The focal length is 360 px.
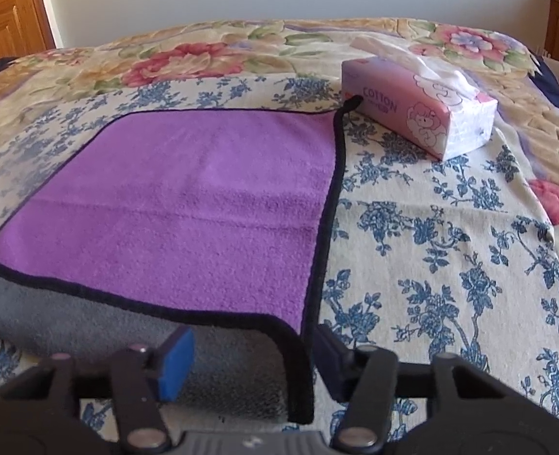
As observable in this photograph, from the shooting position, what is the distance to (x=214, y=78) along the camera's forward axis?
45.9 centimetres

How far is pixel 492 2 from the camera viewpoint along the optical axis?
1099 millimetres

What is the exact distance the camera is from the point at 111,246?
22.8 cm

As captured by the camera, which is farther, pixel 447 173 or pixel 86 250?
pixel 447 173

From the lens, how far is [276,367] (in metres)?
0.137

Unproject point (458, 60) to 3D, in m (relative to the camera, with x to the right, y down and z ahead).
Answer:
(0.358, -0.330, 0.592)

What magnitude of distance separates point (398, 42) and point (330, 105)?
1.254 feet

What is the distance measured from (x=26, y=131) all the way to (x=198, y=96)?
0.273 meters

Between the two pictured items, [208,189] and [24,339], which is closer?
[24,339]

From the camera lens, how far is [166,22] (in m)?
1.426

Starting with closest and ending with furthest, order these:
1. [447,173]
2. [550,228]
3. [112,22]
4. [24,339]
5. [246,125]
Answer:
[24,339], [550,228], [447,173], [246,125], [112,22]

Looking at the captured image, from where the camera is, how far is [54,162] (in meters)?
0.341

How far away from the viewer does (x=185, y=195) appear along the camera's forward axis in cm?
26.3

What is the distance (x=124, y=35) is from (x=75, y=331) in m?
1.785

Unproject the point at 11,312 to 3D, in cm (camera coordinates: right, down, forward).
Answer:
(-16.8, 5.2, 17.5)

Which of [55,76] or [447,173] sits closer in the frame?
[447,173]

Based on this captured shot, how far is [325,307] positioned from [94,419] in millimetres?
137

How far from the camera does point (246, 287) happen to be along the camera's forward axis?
19.9cm

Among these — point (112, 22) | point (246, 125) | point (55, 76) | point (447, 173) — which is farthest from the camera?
point (112, 22)

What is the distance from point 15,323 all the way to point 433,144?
348mm

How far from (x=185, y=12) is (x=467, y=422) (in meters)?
1.734

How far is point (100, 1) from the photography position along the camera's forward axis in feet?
4.416

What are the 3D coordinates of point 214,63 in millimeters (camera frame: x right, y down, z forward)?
(-111, -293, 588)
